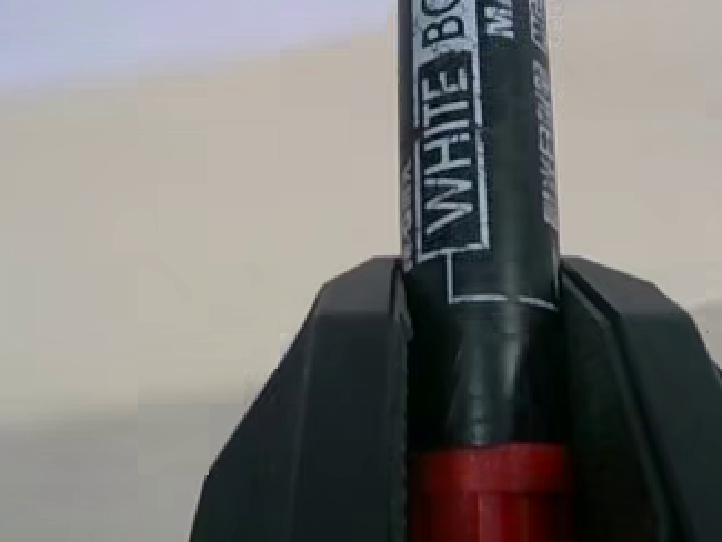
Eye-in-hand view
the red marker depth: 9.0 centimeters
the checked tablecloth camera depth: not in this picture
Euclidean distance the surface at (523,29) to the surface at (209,516): 6.1 centimeters
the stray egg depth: can't see any stray egg
the surface at (412,183) distance to camera: 9.4 centimeters
